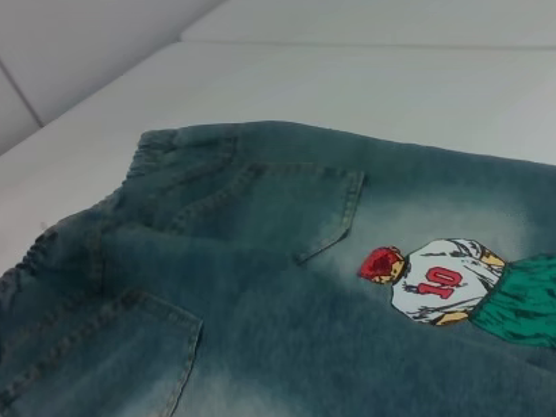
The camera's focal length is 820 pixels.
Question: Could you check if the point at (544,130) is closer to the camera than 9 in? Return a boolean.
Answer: False

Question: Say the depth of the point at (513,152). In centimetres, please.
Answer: 51.7 cm.

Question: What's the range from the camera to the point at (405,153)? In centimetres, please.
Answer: The depth is 55.4 cm.

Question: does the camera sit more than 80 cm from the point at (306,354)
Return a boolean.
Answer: False

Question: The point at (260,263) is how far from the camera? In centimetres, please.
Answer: The camera is 48.5 cm from the point at (260,263).

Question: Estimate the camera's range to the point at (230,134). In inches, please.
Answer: That's 26.3 in.

